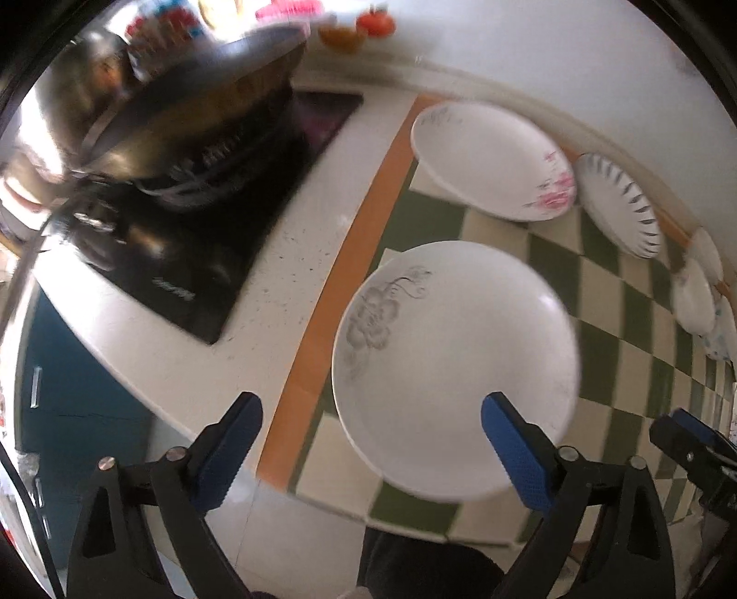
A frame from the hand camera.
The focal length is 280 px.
What distance is the shared checkered cloth at (608, 295) from the camera at, in inches? Return JSON.
Answer:
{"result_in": 9.5}
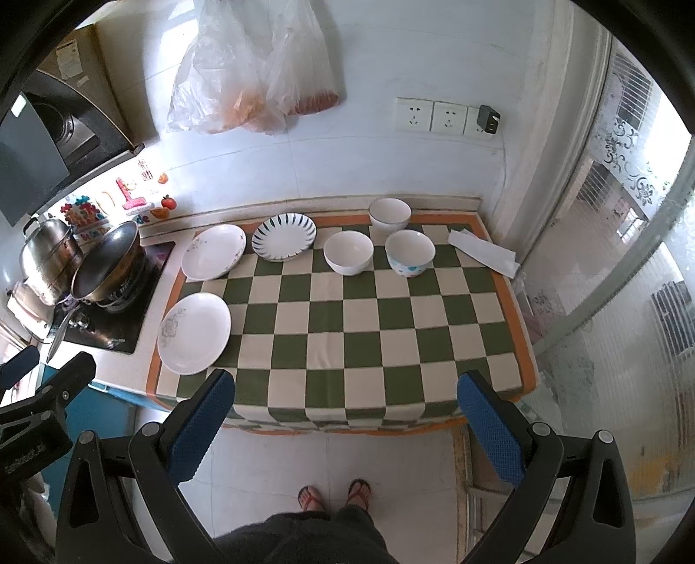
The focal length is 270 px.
What distance is the white plate at (213, 257) from the camera at, in inches? Return JSON.
Answer:
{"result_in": 27.1}
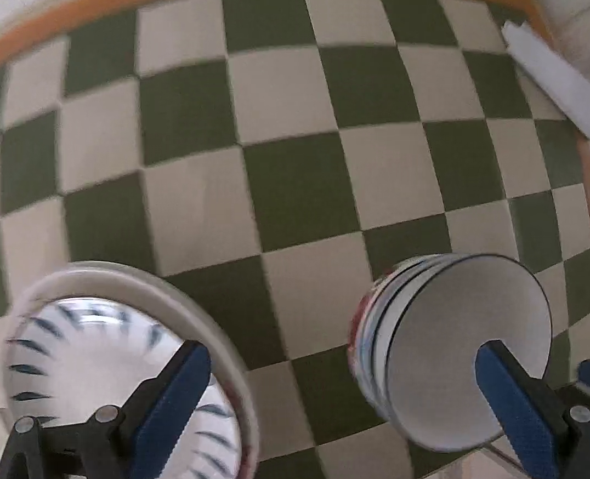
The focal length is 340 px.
What distance is the folded white paper at (558, 82) from the camera at, in inches? Return JSON.
Answer:
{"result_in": 10.5}
